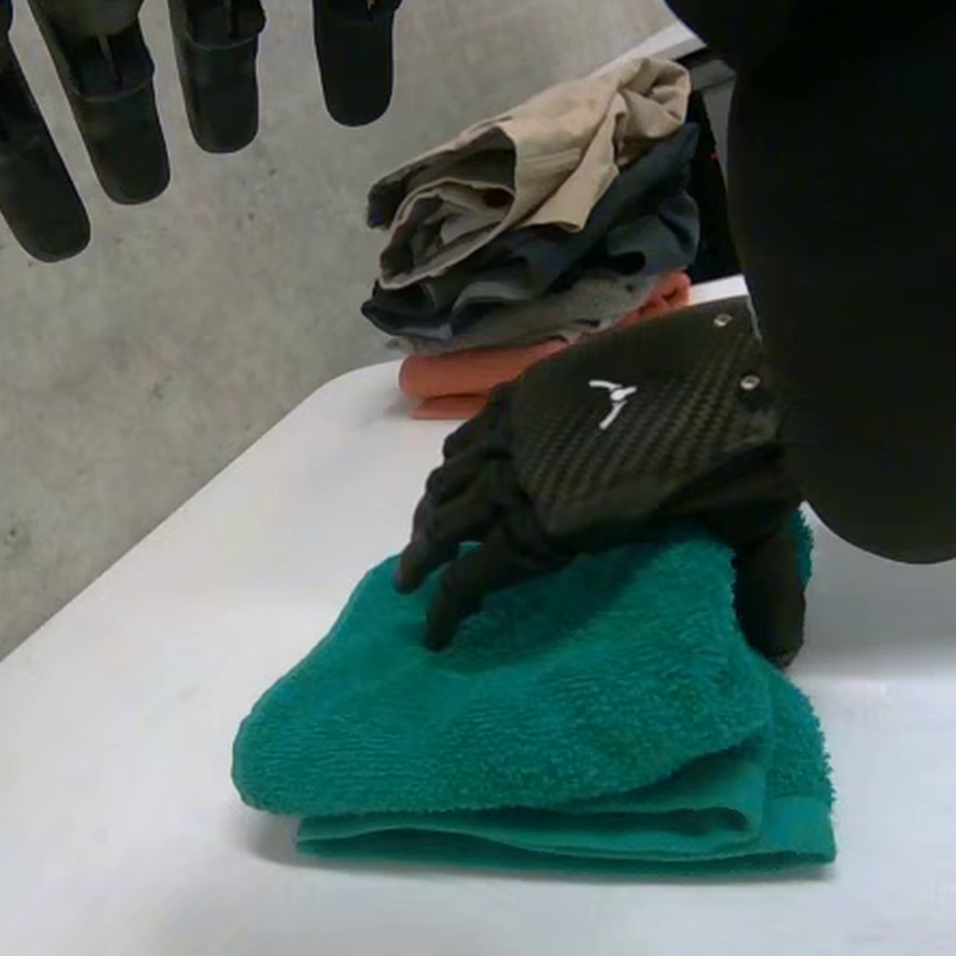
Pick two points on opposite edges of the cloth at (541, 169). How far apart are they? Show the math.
Actual size: about 25.0 cm
Edge pixels: (388, 244), (688, 98)
Size in the image = sqrt((688 - 388)^2 + (244 - 98)^2) = 334 px
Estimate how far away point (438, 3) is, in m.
1.33
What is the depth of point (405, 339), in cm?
69.9
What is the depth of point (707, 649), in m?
0.26
